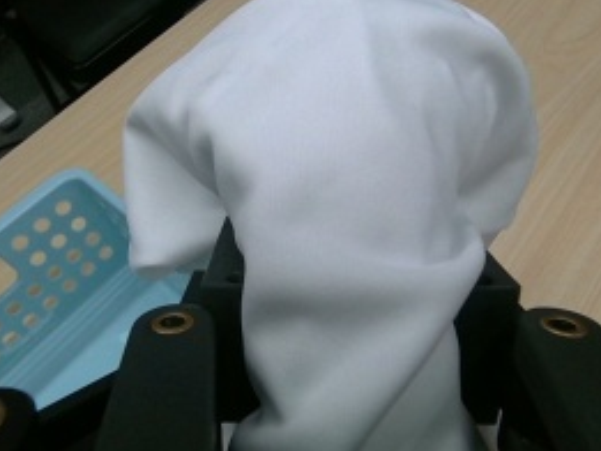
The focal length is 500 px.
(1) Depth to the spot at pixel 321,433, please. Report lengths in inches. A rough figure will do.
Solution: I'd say 3 in.
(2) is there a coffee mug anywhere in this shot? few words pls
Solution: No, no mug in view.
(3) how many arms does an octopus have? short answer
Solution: Eight arms.
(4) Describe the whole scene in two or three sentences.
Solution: A black gripper is holding a bunched-up white cloth above a light wood-look table. A light blue plastic basket with holes in its side sits on the left. Something dark, possibly a chair, is in the top left corner.
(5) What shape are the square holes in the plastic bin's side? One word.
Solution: Round
